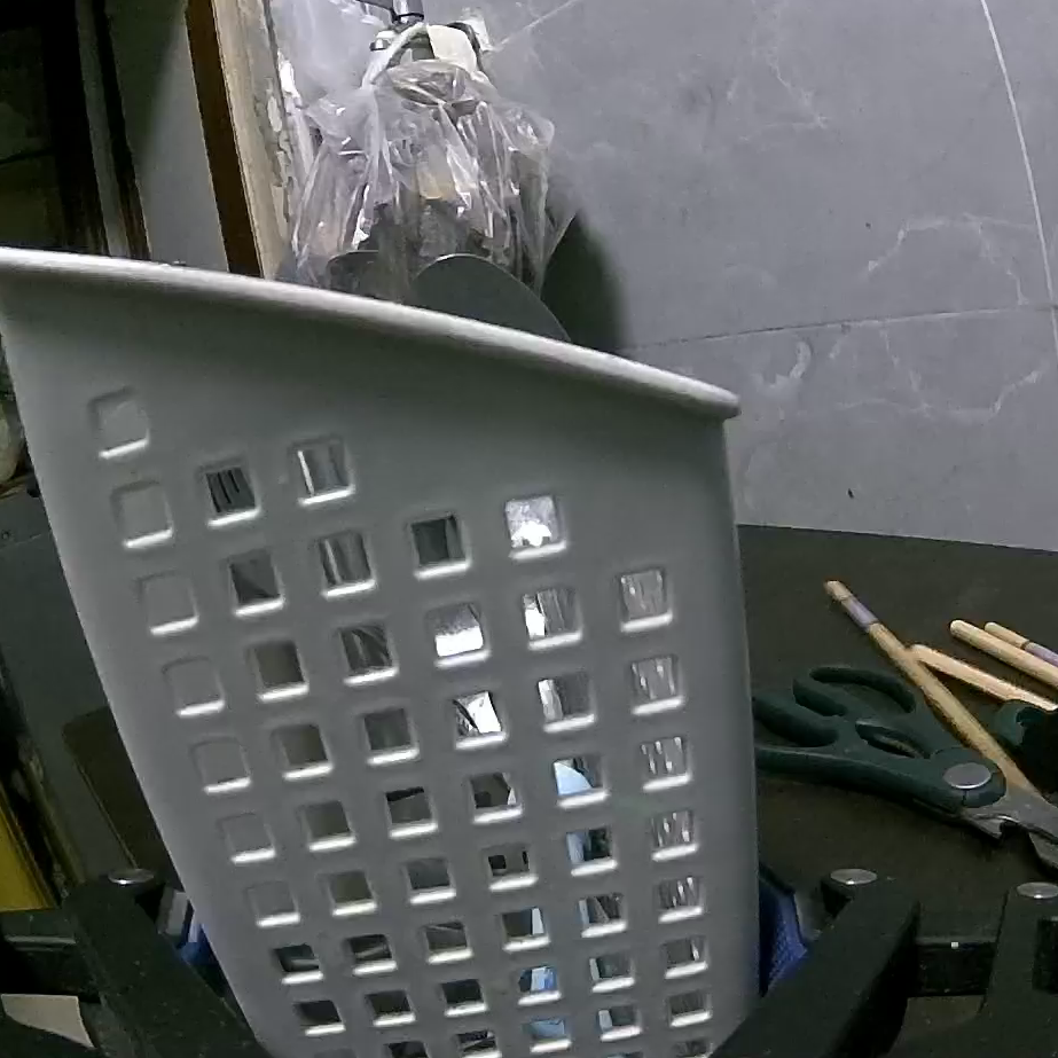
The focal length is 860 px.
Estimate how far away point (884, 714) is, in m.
0.28
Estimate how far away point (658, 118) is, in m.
0.54
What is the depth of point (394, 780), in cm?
8.9
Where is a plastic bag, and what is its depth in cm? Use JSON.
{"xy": [429, 165], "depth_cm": 52.3}
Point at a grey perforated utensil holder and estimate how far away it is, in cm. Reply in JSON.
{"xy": [404, 579], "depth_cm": 8.2}
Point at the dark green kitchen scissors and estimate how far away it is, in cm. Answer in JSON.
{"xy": [856, 729], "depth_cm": 28.0}
